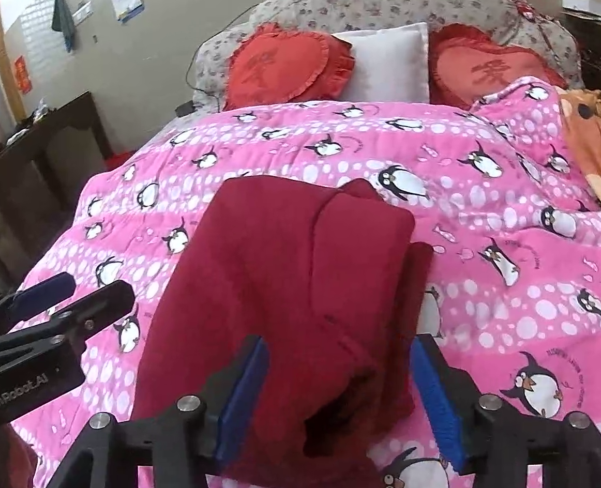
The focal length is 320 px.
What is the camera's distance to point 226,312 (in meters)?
0.196

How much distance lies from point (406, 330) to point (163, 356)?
0.520 ft

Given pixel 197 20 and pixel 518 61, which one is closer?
pixel 518 61

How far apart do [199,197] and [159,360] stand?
265 millimetres

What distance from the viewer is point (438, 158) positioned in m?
0.330

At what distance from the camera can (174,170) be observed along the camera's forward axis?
0.451 meters

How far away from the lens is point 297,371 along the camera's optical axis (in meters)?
0.152

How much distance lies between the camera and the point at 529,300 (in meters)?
0.213

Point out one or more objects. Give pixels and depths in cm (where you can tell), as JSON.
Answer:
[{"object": "dark table", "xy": [30, 161]}, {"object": "garment", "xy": [278, 285], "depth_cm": 20.5}]

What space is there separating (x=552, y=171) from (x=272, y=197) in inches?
16.30

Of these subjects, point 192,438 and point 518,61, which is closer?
point 192,438

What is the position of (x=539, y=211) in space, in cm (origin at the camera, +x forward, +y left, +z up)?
(26.0, -24.4, 3.7)

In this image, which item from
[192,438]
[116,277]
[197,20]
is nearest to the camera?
[192,438]

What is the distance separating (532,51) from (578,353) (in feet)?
2.913

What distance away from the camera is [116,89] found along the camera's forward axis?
55.10 inches

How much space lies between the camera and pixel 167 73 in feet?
4.301

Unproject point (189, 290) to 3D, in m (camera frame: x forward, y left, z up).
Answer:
(0.215, 0.080, -0.032)

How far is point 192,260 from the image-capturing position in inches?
9.26
